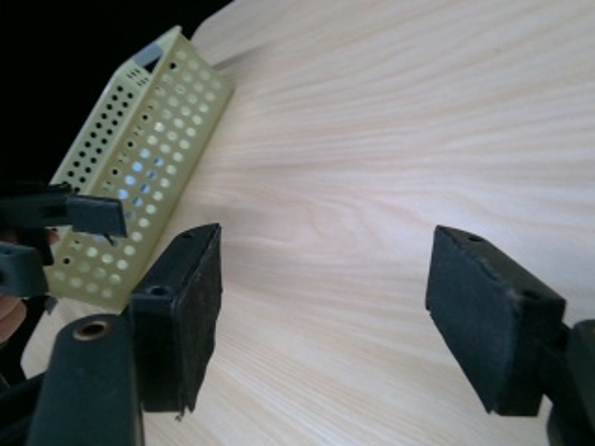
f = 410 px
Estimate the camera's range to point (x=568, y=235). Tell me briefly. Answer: Depth: 153 millimeters.
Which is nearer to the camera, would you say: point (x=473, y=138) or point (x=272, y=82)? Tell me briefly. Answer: That would be point (x=473, y=138).
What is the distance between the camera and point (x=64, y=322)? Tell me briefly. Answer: Around 512 millimeters.
